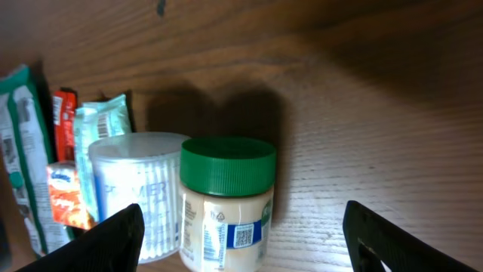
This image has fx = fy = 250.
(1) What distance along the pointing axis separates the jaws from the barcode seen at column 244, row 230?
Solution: 4.1 cm
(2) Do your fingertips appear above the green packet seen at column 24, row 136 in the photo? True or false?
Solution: false
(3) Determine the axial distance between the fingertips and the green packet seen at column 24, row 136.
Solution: 21.1 cm
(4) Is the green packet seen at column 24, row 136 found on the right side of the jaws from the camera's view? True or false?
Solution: false
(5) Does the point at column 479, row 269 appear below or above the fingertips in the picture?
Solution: below
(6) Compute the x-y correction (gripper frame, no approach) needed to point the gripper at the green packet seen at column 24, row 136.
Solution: 27.9 cm left, 6.1 cm down
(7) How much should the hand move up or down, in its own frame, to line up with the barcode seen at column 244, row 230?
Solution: 4.5 cm down
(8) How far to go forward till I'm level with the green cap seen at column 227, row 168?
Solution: 4.9 cm
